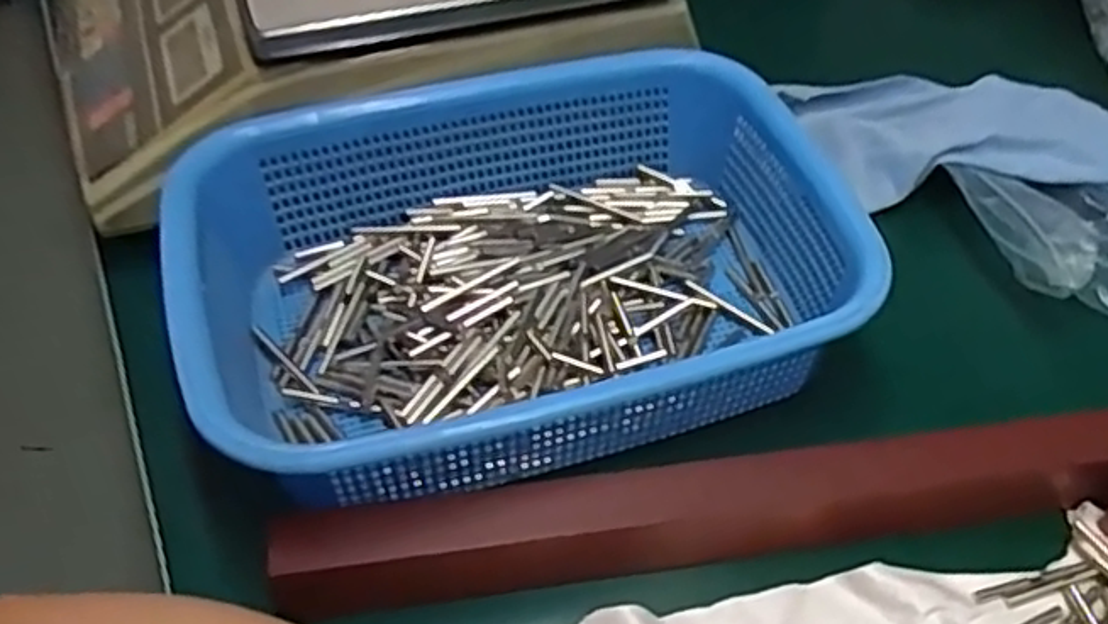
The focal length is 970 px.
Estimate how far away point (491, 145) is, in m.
0.410
